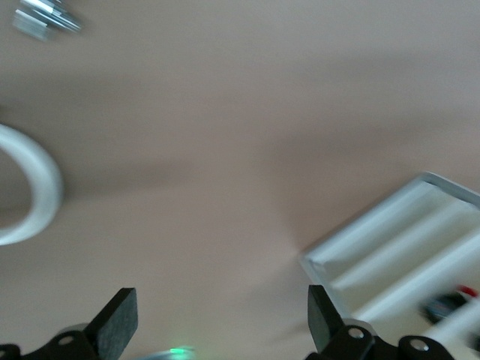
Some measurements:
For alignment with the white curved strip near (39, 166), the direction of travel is left.
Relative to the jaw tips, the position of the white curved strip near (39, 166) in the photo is higher.
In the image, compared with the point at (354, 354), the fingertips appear higher.
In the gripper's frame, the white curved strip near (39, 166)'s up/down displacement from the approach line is 66 millimeters up.
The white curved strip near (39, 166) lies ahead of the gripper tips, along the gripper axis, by 189 millimeters.
